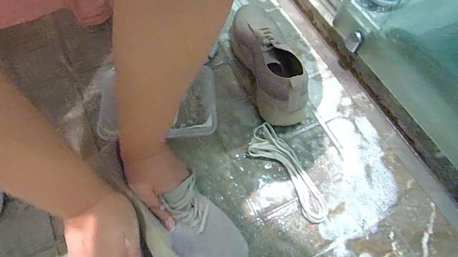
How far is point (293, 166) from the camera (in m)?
0.47
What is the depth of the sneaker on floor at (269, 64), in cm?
52.8
